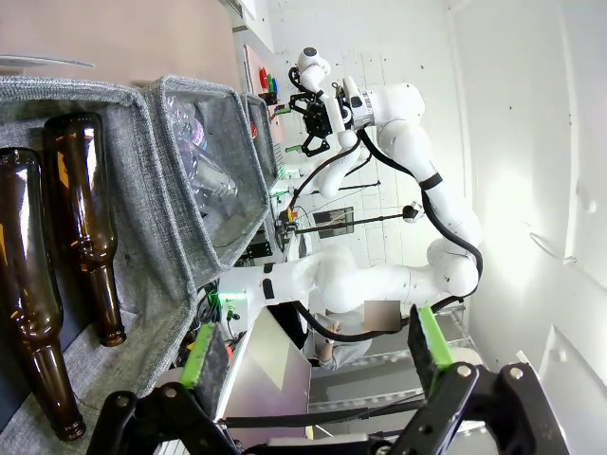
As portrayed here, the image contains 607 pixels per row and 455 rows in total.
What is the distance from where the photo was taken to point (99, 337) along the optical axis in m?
0.26

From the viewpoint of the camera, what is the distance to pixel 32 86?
0.14 meters

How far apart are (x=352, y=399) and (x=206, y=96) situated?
345.2 cm

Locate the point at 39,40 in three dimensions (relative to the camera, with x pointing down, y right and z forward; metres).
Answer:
(-0.172, -0.236, 0.204)

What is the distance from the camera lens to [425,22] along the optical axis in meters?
2.93

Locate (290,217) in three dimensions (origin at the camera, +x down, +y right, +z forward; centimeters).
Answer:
(-11.0, -9.5, 248.6)

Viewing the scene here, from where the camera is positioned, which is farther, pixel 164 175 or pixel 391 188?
pixel 391 188

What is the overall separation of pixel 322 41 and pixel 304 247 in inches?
80.13

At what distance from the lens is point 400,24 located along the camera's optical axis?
9.695ft

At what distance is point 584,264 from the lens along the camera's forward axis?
179.1 centimetres

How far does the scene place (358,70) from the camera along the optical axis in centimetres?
312.1

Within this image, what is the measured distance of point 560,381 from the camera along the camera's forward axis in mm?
2015

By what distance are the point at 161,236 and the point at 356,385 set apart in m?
3.55

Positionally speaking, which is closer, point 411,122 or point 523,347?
point 411,122

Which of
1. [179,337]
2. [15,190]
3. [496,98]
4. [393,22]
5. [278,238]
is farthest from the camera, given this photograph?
[393,22]

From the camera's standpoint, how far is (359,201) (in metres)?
3.49

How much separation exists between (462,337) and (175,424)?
426.3 cm

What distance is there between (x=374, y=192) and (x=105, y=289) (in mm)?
3371

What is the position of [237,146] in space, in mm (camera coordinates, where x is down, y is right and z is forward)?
(-150, -115, 578)

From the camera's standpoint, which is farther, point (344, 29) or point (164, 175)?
point (344, 29)

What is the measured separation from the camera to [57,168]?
0.20 meters

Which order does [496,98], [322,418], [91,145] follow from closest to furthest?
[91,145] < [322,418] < [496,98]

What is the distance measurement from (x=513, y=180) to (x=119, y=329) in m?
3.07
